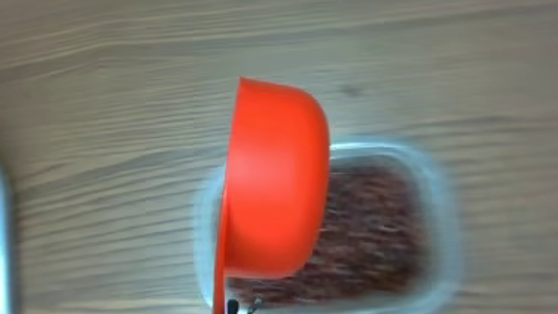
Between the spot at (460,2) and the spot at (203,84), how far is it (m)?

0.214 metres

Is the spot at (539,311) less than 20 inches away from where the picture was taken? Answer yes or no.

yes

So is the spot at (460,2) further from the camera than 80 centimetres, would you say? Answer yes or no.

no

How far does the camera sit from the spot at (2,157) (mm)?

409 millimetres

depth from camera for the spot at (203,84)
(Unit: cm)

40.4 centimetres

